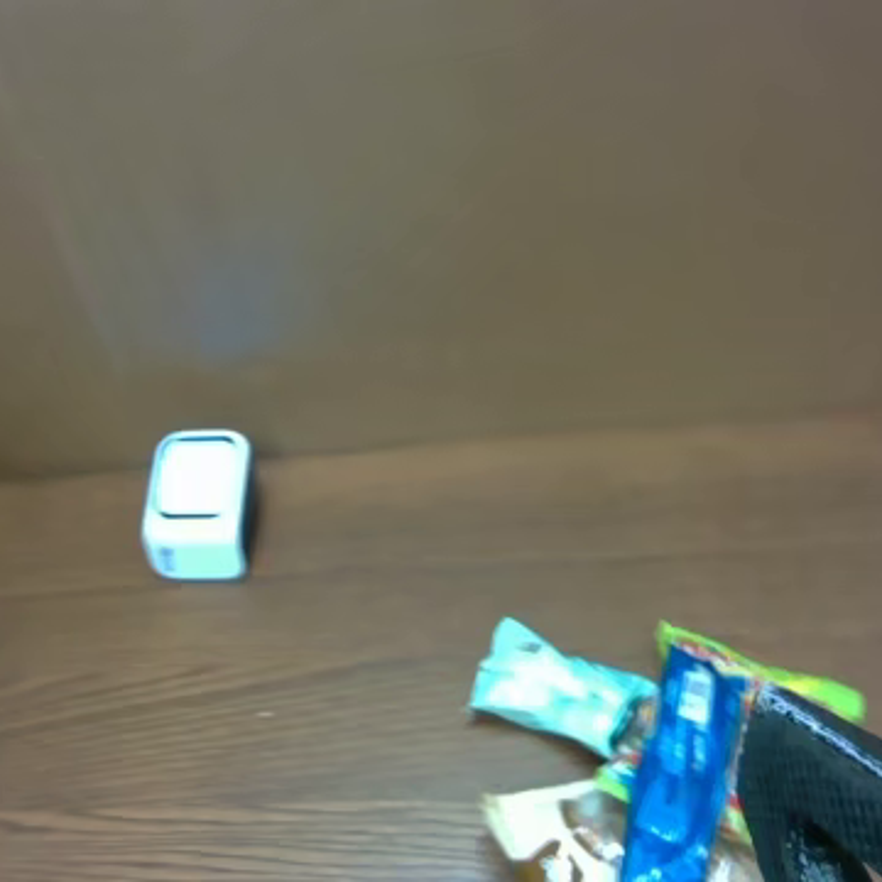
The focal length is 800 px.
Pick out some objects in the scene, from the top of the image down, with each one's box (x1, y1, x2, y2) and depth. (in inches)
- white box: [142, 429, 252, 581]; 28.7 in
- light blue candy wrapper: [470, 617, 657, 760]; 23.1 in
- blue snack packet: [620, 647, 750, 882]; 18.9 in
- white brown snack packet: [483, 779, 762, 882]; 20.0 in

